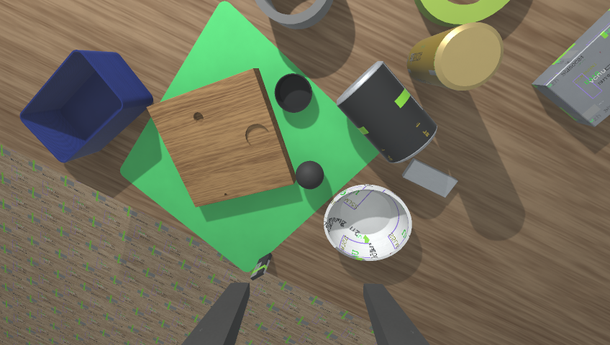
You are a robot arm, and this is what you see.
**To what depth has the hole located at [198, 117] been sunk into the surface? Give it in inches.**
0.3 in

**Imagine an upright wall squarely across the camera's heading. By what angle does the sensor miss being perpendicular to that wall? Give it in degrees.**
23 deg

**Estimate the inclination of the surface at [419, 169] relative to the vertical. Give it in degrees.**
90 deg

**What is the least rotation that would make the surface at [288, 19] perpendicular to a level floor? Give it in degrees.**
90 deg

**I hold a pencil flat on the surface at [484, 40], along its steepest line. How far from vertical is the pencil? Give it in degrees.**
90 deg

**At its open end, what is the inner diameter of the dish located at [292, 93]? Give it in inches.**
1.9 in

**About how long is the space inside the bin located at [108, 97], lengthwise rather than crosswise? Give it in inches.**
6.4 in

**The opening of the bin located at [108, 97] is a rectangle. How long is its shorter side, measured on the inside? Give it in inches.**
3.4 in

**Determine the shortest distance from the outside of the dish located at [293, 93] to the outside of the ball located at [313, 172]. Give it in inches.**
2.9 in

